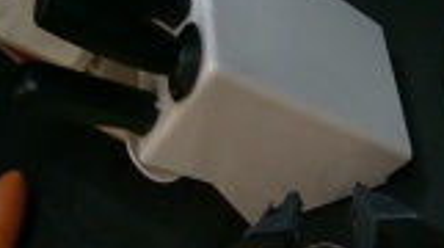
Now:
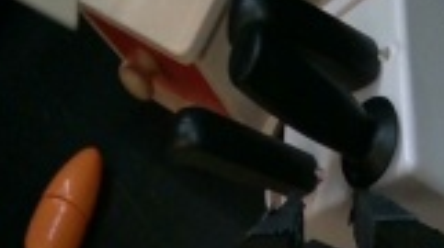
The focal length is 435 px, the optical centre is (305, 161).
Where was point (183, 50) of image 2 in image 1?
[72, 60]
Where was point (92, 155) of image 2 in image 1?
[14, 178]
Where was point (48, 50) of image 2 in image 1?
out of view
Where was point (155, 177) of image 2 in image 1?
[80, 191]
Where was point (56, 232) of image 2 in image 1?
out of view
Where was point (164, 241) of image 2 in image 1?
out of view
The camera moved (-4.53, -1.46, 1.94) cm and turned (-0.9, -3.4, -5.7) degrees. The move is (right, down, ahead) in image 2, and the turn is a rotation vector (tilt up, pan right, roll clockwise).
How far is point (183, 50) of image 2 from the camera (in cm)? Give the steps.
Match in image 1: (72, 60)
Lens distortion: small, but non-square pixels can throw off triangulation
Depth: about 21.8 cm
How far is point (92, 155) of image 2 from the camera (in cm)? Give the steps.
Match in image 1: (14, 178)
Lens distortion: small
Corrected for the turn = (14, 178) rotated by (0.9, 3.4, 5.7) degrees = (50, 144)
Parallax in x = 50 - 92 = -42 px
Pixels from centre = 50 - 305 = -255 px
Depth = (focal length * move right - pixels from centre * move ahead) / parallax = (435 * (-4.53) - (-255) * 1.94) / (-42) = (-1970.55 - (-494.7)) / (-42) = -1475.85 / (-42) = 35.1 cm
